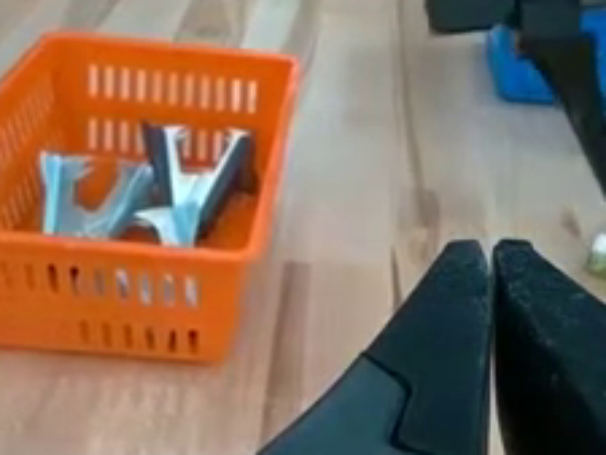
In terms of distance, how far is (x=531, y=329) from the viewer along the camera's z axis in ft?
0.274

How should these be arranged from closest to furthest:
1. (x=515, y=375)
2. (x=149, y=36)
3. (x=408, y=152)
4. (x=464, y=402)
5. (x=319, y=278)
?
(x=464, y=402) → (x=515, y=375) → (x=319, y=278) → (x=408, y=152) → (x=149, y=36)

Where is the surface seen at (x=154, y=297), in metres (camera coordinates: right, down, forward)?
(-0.046, 0.022, 0.295)

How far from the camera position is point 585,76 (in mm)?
329

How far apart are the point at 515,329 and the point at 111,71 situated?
0.335 meters

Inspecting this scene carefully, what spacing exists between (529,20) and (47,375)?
211 mm

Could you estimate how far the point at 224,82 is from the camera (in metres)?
0.395

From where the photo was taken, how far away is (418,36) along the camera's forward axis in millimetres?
574

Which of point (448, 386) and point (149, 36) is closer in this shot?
point (448, 386)

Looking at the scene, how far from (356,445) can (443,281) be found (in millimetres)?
33

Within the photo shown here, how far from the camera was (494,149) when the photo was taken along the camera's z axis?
453mm

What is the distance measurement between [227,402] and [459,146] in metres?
0.209

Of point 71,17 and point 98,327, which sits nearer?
point 98,327

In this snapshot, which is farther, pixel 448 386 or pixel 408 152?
pixel 408 152

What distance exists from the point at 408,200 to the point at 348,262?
5.7cm

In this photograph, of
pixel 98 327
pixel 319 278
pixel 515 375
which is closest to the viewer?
pixel 515 375

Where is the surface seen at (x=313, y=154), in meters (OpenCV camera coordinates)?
(0.006, -0.036, 0.436)

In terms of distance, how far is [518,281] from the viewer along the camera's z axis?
0.301 ft

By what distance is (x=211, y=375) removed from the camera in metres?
0.310

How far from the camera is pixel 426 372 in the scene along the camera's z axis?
72mm

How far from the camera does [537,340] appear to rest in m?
0.081

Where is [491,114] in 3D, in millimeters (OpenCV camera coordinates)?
(107, -64, 486)

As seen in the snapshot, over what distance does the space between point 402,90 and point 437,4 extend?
0.608 ft
